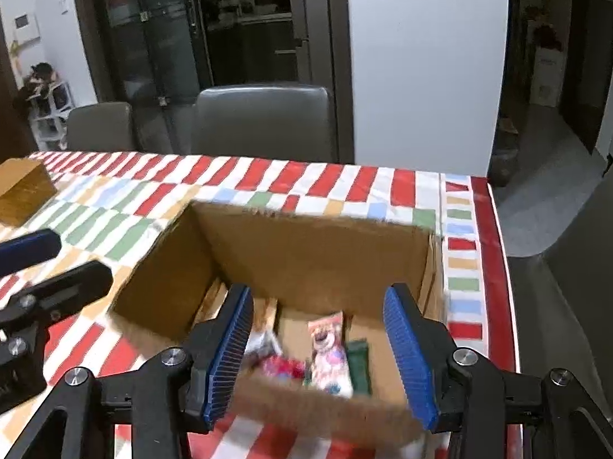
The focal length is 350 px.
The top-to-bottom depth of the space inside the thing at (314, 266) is 141 millimetres.
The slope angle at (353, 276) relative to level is 89 deg.
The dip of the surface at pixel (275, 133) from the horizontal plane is 60 deg.
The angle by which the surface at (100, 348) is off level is 0 deg.
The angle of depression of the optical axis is 41 deg.
